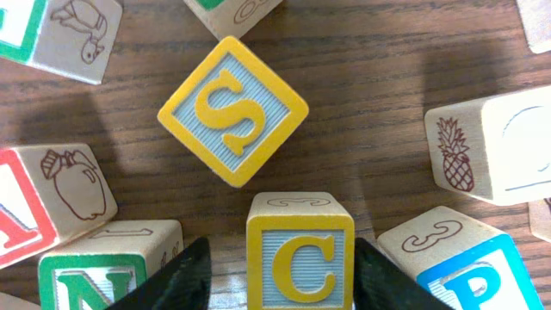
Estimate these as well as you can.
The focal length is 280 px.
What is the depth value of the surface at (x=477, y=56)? 103 mm
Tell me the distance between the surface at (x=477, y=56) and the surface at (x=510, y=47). 13 mm
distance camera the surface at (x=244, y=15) 88 mm
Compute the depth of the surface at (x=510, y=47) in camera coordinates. 103 mm
